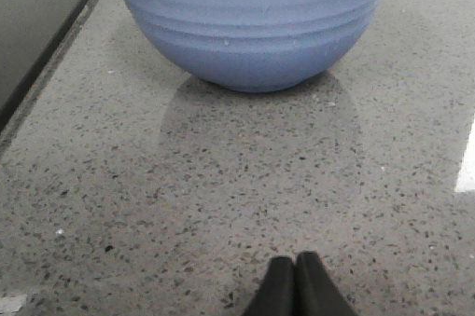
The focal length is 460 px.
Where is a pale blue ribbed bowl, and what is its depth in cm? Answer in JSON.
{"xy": [248, 15], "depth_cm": 19.5}
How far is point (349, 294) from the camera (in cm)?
15.3
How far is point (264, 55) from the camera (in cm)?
21.2
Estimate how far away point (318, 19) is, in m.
0.204
